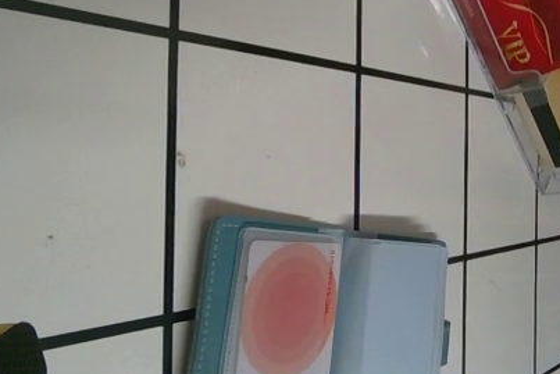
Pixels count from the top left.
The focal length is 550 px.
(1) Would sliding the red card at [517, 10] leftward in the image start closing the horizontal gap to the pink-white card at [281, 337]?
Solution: Yes
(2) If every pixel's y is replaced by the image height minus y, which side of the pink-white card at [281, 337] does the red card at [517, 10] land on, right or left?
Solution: Right
